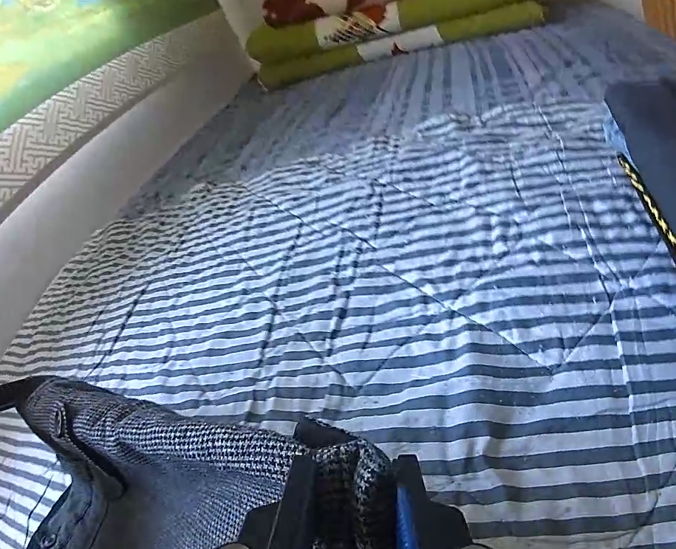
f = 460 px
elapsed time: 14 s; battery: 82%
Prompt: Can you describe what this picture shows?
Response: A gripper is at a dark houndstooth-patterned garment on a striped quilted bed cover, with folded green textiles at the far end and a dark item on the right.

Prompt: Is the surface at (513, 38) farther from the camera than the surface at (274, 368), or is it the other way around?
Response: The surface at (513, 38)

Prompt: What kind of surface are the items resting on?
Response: A striped quilted bed cover

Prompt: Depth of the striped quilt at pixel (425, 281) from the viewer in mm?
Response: 406 mm

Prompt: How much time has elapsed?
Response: 14 s

